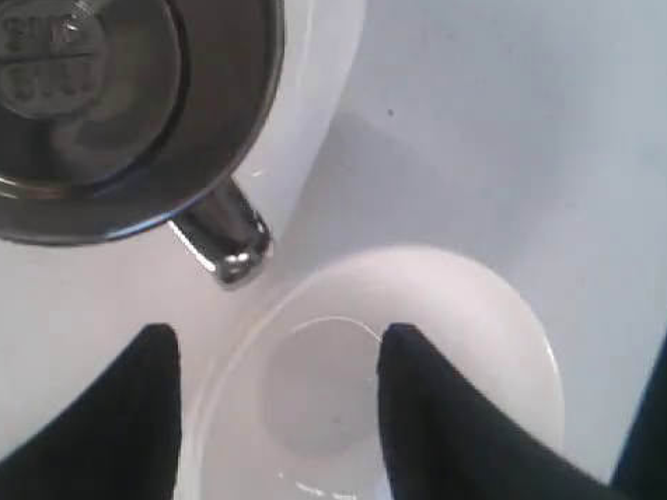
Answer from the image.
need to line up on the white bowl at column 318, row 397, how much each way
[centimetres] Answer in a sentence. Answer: To center the white bowl at column 318, row 397 on the tool axis, the gripper moves 1.5 cm to the right and 8.0 cm down.
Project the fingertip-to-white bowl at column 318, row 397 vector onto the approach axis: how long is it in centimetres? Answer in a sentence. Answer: Along the tool axis, the white bowl at column 318, row 397 sits beyond the tool tip by 9.9 cm.
